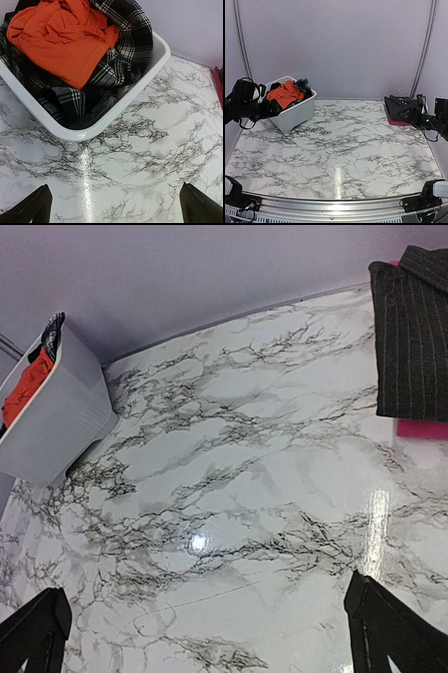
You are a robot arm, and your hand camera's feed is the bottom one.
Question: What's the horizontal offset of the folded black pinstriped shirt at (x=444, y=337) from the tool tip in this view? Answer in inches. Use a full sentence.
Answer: Compared with the fingertips, the folded black pinstriped shirt at (x=444, y=337) sits off to the side by 8.5 inches to the right.

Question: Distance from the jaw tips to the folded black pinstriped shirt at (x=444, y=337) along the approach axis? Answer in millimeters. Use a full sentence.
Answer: The forward offset of the folded black pinstriped shirt at (x=444, y=337) from the gripper's fingertips along the gripper's axis is 173 millimeters.

